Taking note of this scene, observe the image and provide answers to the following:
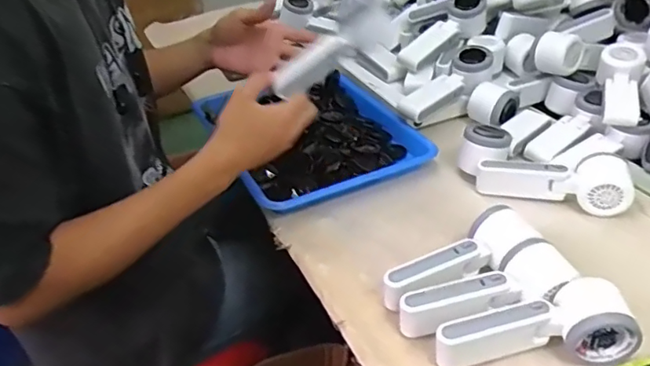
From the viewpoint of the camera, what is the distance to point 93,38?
2.163ft

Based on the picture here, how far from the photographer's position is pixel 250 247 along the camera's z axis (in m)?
0.863

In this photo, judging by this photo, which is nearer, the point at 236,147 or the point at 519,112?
the point at 236,147

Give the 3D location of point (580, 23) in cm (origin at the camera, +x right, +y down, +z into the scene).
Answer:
(41.3, -25.7, 88.2)

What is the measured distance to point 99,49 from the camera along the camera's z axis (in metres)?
0.664

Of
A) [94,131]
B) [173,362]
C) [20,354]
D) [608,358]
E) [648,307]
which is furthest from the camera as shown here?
[20,354]

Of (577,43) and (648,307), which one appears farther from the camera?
(577,43)

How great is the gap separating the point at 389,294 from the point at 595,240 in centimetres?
25.4

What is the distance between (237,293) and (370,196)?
27.8 centimetres

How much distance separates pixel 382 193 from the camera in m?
0.689

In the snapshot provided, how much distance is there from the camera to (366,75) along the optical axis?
2.911 feet

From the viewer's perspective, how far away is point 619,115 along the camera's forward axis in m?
0.695

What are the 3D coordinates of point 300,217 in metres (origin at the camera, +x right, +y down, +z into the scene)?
(-0.030, 0.042, 0.652)

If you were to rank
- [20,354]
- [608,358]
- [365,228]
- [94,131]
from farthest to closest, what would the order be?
[20,354], [365,228], [94,131], [608,358]

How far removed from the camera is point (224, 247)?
84.2 cm

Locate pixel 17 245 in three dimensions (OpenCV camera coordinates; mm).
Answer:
(-271, 55, 481)

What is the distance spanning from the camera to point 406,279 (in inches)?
20.42

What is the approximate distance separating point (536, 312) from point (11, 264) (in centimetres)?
46.2

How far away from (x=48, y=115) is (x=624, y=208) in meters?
0.611

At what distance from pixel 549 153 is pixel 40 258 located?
0.610m

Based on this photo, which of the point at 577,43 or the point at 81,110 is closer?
the point at 81,110

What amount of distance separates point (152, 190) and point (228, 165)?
0.084m

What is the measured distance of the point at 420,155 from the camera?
0.721 metres
